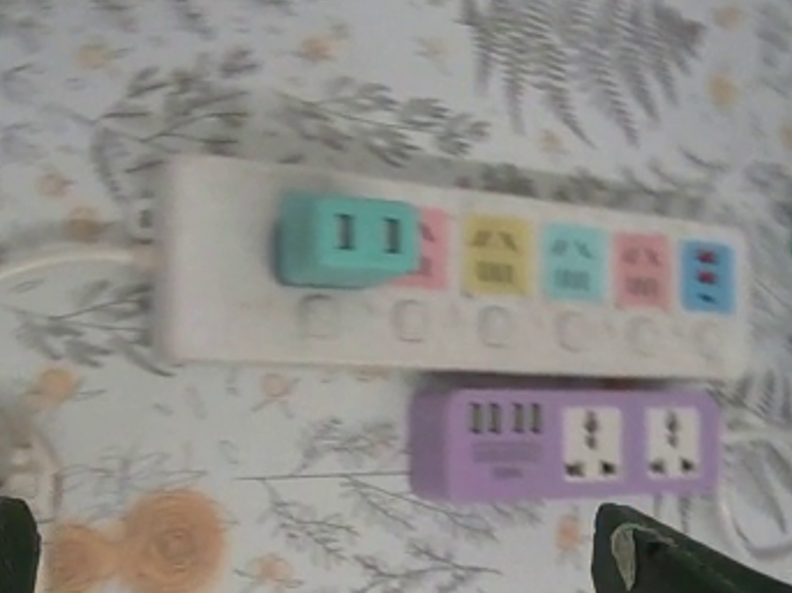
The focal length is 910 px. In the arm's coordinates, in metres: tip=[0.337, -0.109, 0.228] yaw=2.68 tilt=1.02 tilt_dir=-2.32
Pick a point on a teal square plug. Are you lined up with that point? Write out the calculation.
Teal square plug: pixel (347, 238)
Where the gripper would land if lowered straight down: (79, 498)
Offset right in the image ≈ 0.075 m
Offset up in the image ≈ 0.090 m
Image right, in the arm's axes = (cos(yaw), sin(yaw)) = (cos(2.68), sin(2.68)) = (-0.895, 0.445)
Image up, in the arm's axes = (-sin(yaw), cos(yaw)) = (-0.445, -0.895)
Move = offset right × image right + offset up × image up = 0.075 × (-0.895, 0.445) + 0.090 × (-0.445, -0.895) = (-0.107, -0.047) m
Target = tip + move = (0.337, -0.109) + (-0.107, -0.047) = (0.230, -0.156) m
Distance to move = √((-0.107)² + (-0.047)²) = 0.117 m
Lined up (within 0.02 m)? 0.117 ≥ 0.02, so no
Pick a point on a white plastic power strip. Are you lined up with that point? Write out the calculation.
White plastic power strip: pixel (497, 301)
Where the gripper would land if lowered straight down: (79, 498)
Offset right in the image ≈ 0.171 m
Offset up in the image ≈ 0.084 m
Image right, in the arm's axes = (cos(yaw), sin(yaw)) = (cos(2.68), sin(2.68)) = (-0.895, 0.445)
Image up, in the arm's axes = (-sin(yaw), cos(yaw)) = (-0.445, -0.895)
Move = offset right × image right + offset up × image up = 0.171 × (-0.895, 0.445) + 0.084 × (-0.445, -0.895) = (-0.190, 0.001) m
Target = tip + move = (0.337, -0.109) + (-0.190, 0.001) = (0.147, -0.108) m
Distance to move = √((-0.190)² + 0.001²) = 0.190 m
Lined up (within 0.02 m)? 0.190 ≥ 0.02, so no
